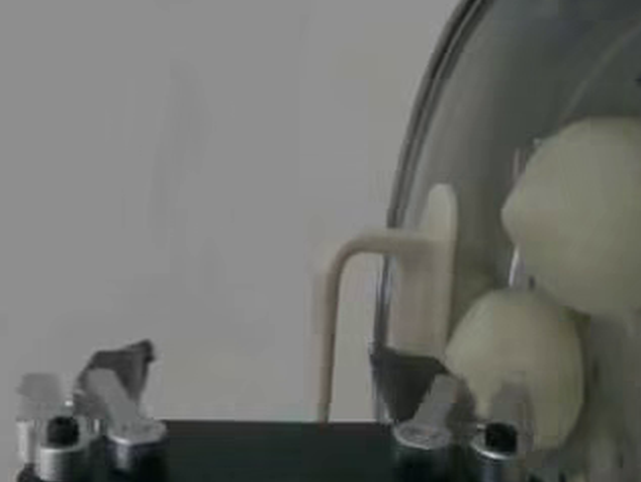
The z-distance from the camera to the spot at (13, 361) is 511 millimeters.
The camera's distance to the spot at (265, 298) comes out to 539 millimeters.
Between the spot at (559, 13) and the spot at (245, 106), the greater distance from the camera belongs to the spot at (245, 106).
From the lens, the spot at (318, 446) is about 166 millimeters away.
